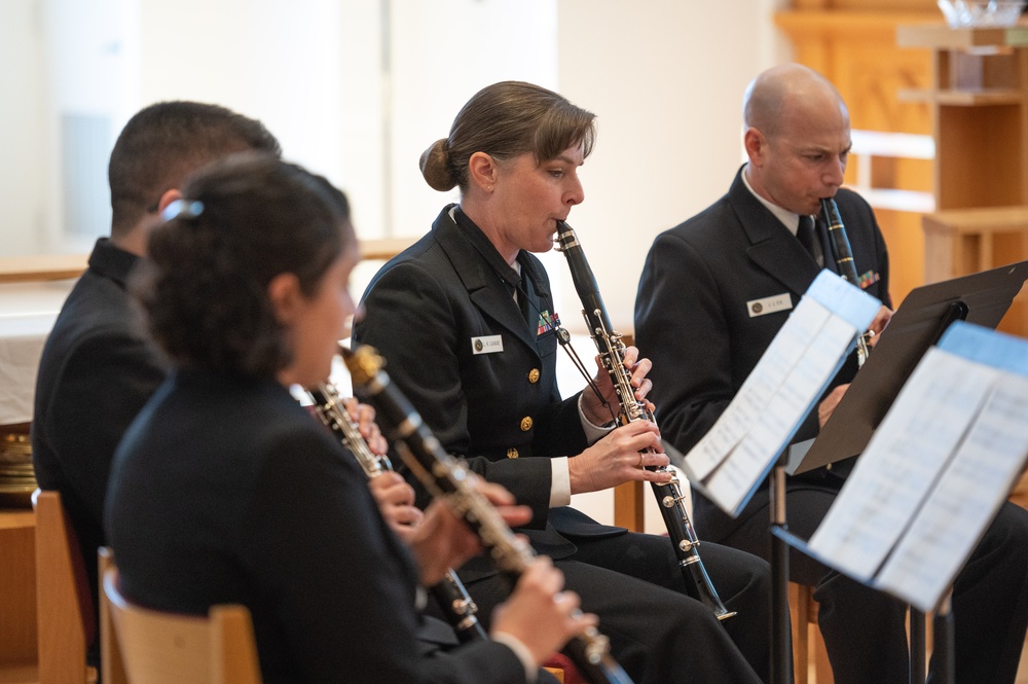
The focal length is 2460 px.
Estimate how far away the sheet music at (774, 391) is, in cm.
340.4
